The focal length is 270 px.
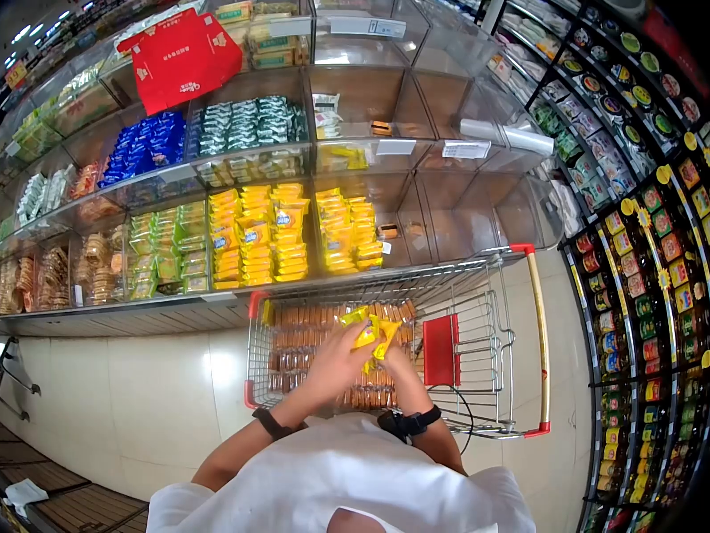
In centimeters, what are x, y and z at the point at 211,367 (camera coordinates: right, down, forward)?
(-74.2, 52.8, 121.6)

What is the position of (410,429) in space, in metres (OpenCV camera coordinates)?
(0.096, 0.265, 0.386)

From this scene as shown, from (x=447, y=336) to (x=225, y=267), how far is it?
26.21 inches

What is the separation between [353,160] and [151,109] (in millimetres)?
606

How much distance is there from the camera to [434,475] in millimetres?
198

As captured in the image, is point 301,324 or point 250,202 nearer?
point 250,202

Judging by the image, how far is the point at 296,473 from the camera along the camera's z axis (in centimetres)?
20.4

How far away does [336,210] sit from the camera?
29.59 inches

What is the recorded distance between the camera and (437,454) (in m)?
0.344

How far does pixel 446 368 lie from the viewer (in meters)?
0.744

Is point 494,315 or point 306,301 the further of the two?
point 306,301

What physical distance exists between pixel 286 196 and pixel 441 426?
25.42 inches

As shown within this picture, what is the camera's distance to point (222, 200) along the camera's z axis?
661 mm

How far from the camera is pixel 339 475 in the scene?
0.213 metres

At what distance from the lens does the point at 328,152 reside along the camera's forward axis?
663 millimetres

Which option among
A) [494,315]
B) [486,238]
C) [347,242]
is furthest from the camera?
[486,238]

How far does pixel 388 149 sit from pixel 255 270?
0.449 meters

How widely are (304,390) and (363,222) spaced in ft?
1.822

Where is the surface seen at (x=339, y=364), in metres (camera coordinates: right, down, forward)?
(-0.020, 0.138, 0.369)

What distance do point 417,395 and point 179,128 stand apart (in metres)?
0.859

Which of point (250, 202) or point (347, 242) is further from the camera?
point (347, 242)

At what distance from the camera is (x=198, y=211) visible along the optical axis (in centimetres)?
67.1

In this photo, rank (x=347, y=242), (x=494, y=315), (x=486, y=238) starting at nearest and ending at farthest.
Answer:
(x=494, y=315) < (x=347, y=242) < (x=486, y=238)
